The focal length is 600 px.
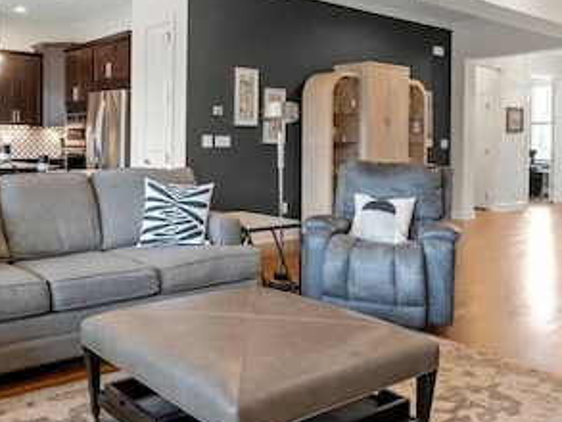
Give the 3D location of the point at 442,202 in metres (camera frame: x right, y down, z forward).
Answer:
(1.02, -0.07, 4.16)

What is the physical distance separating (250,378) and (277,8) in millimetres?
5047

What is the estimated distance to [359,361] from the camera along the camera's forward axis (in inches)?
81.2

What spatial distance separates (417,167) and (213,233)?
1.47m

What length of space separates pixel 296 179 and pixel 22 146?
4038 millimetres

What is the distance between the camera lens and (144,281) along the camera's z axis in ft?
10.3

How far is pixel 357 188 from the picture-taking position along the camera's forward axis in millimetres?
4395

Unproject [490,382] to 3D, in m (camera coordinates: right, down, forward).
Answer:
(0.95, 0.79, 3.12)

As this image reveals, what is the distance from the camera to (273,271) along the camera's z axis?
5.21 metres

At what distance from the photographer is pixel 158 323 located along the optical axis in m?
2.26

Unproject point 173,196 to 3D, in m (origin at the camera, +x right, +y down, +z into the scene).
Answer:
(-0.69, -0.09, 3.77)

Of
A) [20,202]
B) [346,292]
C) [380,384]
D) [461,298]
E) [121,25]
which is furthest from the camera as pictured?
[121,25]

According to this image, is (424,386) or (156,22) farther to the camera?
(156,22)

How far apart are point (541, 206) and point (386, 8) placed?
5740 mm

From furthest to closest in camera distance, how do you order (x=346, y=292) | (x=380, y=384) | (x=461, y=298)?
1. (x=461, y=298)
2. (x=346, y=292)
3. (x=380, y=384)

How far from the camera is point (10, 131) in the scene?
779 cm

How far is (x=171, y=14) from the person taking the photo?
18.0 feet

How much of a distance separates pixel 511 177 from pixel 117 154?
7327 mm

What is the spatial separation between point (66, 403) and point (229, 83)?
12.5 feet

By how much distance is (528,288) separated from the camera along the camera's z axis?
201 inches

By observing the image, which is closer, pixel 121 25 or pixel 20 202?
pixel 20 202

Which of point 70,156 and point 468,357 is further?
point 70,156

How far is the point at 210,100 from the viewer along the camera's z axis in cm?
559
